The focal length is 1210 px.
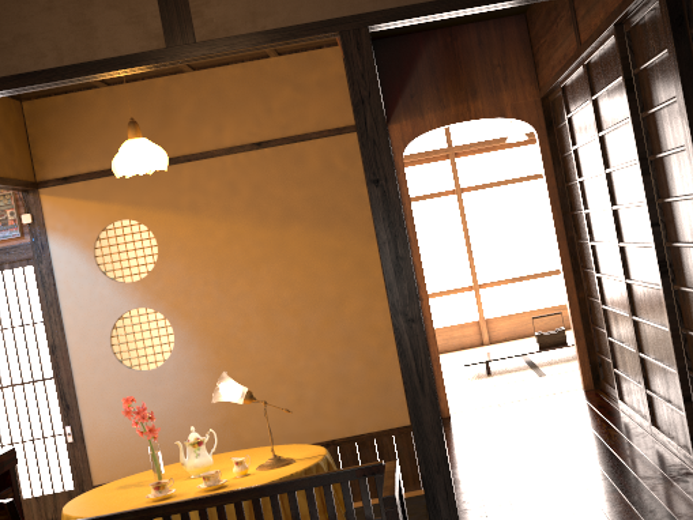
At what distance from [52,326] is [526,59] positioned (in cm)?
363

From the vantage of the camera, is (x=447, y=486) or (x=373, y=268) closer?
(x=447, y=486)

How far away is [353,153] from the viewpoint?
812cm

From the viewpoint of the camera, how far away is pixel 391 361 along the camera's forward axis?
8138 mm

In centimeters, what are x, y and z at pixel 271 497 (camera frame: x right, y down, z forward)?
(-25, 82, 423)

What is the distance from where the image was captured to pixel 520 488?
18.4 feet

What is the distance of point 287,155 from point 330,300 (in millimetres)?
1007

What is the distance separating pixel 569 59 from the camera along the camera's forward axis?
6.50m

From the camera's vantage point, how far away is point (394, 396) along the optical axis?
8.14 metres

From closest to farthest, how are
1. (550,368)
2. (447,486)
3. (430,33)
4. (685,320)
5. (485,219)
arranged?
(447,486) → (685,320) → (430,33) → (550,368) → (485,219)

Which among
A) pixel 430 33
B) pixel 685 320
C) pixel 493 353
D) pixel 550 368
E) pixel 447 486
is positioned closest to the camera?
pixel 447 486

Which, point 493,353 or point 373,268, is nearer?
point 373,268

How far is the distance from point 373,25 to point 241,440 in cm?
453

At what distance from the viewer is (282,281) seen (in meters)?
8.16

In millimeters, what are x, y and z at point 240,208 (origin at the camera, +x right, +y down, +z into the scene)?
(-703, -344, 8166)

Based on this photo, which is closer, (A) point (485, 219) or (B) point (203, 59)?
(B) point (203, 59)

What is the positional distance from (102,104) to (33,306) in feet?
11.5

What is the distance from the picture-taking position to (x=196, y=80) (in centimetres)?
816

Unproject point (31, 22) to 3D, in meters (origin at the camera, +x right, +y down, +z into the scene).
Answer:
(-1.08, -0.83, 4.28)

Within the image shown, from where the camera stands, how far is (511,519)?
508cm

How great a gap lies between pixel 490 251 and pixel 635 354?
10.2 metres

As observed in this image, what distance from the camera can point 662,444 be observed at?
592cm

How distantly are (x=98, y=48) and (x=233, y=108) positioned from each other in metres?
3.89
